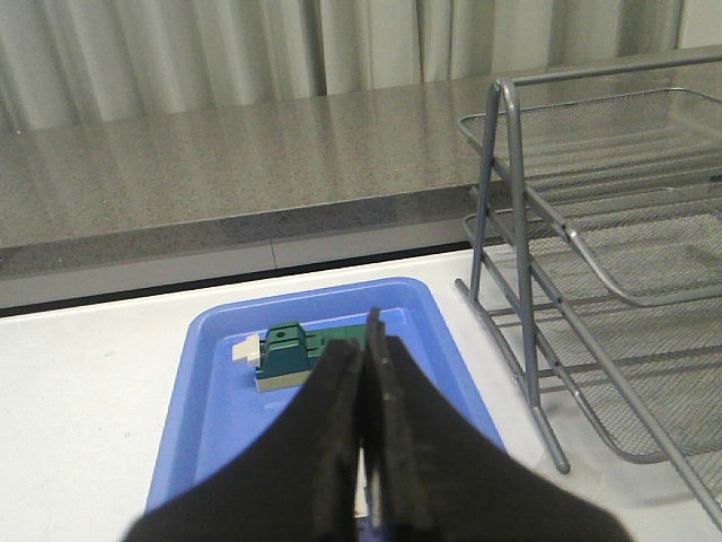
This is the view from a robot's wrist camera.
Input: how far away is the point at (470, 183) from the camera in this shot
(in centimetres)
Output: Somewhere near 69.2 cm.
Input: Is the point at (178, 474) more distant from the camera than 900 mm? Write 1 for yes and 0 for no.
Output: 0
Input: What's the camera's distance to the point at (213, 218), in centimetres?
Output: Somewhere near 67.8 cm.
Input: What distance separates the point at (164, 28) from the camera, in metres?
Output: Approximately 1.070 m.
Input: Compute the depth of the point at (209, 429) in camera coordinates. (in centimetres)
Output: Close to 49.4 cm.
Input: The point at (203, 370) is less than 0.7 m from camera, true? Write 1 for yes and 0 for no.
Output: 1
